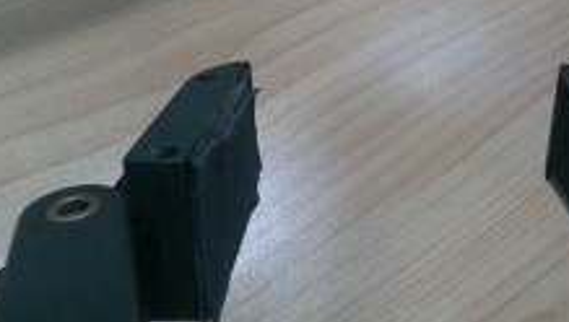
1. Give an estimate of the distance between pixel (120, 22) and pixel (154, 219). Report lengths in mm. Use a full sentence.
The distance from pixel (120, 22) to pixel (154, 219) is 125 mm.
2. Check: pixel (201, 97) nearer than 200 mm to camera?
yes
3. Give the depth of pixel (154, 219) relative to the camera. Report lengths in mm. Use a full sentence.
The depth of pixel (154, 219) is 81 mm.
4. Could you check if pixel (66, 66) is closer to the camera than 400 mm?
yes
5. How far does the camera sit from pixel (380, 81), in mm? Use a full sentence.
From the lens, pixel (380, 81) is about 193 mm away.
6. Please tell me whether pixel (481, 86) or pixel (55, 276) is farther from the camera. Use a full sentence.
Looking at pixel (481, 86) and pixel (55, 276), the one further back is pixel (481, 86).
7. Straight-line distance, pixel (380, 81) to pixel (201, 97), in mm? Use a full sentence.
Between pixel (380, 81) and pixel (201, 97), the distance is 109 mm.
